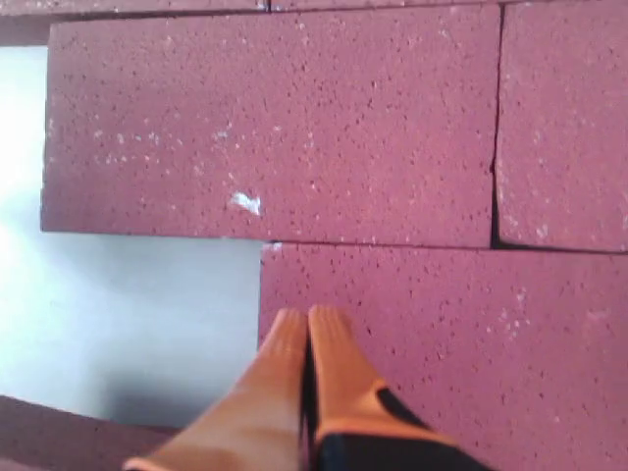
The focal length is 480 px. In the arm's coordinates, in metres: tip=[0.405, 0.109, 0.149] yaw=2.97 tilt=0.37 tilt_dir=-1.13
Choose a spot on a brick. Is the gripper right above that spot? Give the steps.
Brick: at (349, 120)
Where the gripper would land: (361, 267)
Offset right in the picture ~ -0.009 m
Offset up in the picture ~ 0.074 m
Picture right, in the arm's axes = (cos(yaw), sin(yaw)) = (cos(2.97), sin(2.97)) = (-0.985, 0.171)
Picture up, in the arm's axes = (-sin(yaw), cos(yaw)) = (-0.171, -0.985)
Move = offset right * picture right + offset up * picture up = -0.009 * (-0.985, 0.171) + 0.074 * (-0.171, -0.985) = (-0.004, -0.074) m
Target = tip + move = (0.405, 0.109) + (-0.004, -0.074) = (0.401, 0.035) m
Distance to move = sqrt((-0.004)**2 + (-0.074)**2) = 0.074 m
Lined up (within 0.02 m)? 0.074 >= 0.02, so no
